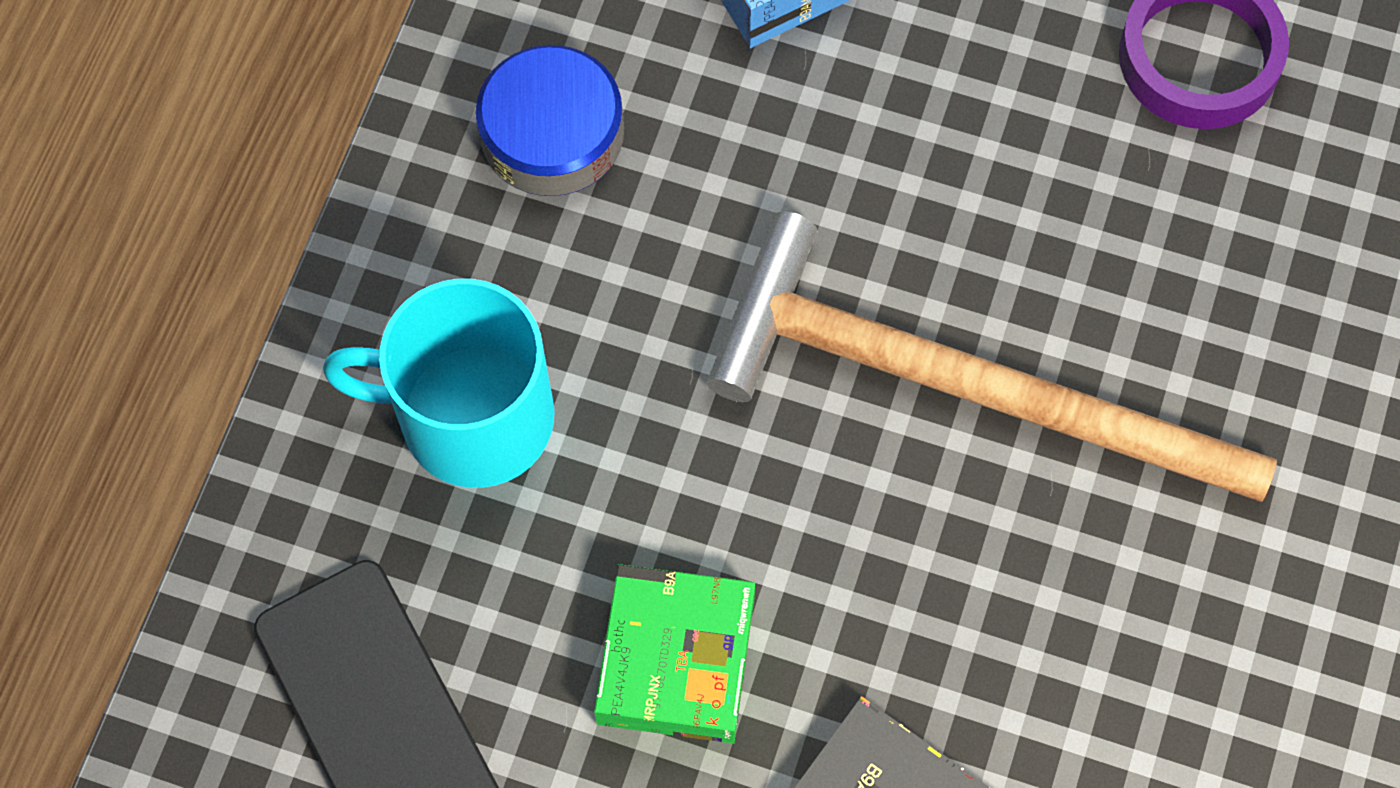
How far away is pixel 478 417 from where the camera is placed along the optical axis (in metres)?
1.371

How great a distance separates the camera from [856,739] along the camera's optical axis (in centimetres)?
128.7

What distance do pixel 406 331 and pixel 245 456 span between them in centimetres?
12.8

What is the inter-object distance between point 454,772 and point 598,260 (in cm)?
31.0

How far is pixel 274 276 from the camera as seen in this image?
7.361 feet

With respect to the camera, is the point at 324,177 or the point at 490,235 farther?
the point at 324,177

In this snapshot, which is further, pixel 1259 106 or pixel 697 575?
pixel 1259 106

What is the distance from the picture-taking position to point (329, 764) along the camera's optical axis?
1296 mm

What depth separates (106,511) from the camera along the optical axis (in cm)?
216.3

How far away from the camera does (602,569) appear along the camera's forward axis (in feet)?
4.403

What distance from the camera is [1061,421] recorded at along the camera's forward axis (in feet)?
4.424

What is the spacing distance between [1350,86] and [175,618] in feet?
2.453

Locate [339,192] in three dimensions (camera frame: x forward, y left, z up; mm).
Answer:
(1427, 211, 118)

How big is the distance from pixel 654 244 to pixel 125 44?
108.8cm

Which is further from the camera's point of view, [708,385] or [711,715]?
[708,385]

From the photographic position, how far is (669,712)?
4.204 feet

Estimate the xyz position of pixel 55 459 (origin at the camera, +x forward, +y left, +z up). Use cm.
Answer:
(218.2, 57.8, -5.9)
